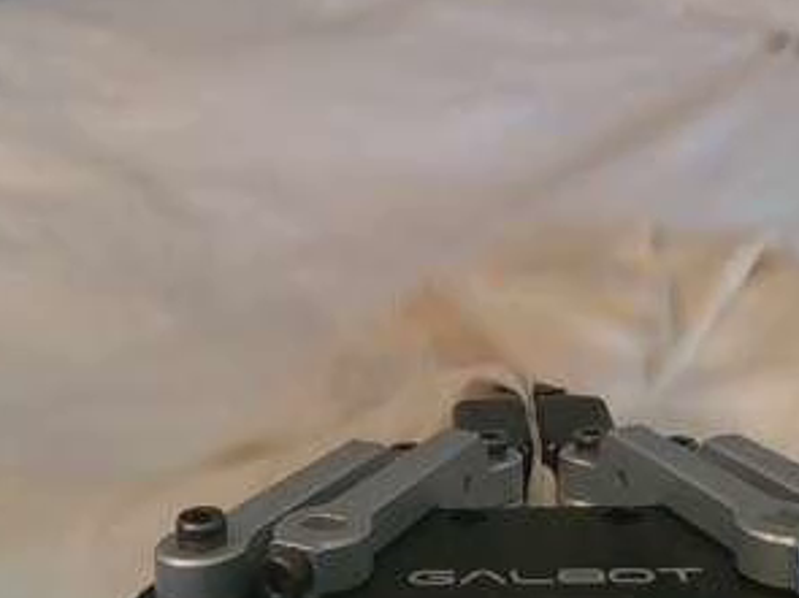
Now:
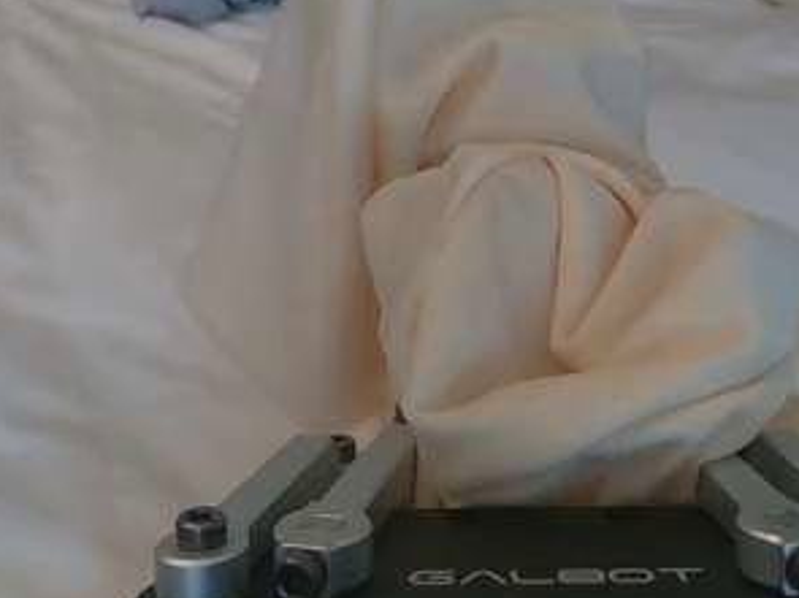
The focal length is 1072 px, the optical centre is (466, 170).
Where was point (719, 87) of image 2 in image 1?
[326, 23]
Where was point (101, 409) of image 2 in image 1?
out of view
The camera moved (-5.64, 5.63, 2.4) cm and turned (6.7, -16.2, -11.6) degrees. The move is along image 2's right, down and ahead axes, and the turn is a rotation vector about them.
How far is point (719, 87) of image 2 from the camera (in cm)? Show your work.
In image 1: (326, 23)
Lens distortion: small
Corrected for the turn = (326, 23) rotated by (-6.7, 16.2, 11.6) degrees = (649, 155)
Disparity in x = 649 - 719 = -70 px
Pixels from centre = 649 - 466 = 183 px
Depth = (focal length * move right - pixels from centre * move ahead) / disparity = (1072 * (-5.64) - 183 * 2.4) / (-70) = (-6046.08 - 439.2) / (-70) = -6485.28 / (-70) = 92.6 cm
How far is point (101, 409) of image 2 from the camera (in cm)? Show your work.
In image 1: out of view, so can't triangulate
Depth ~ 45.2 cm
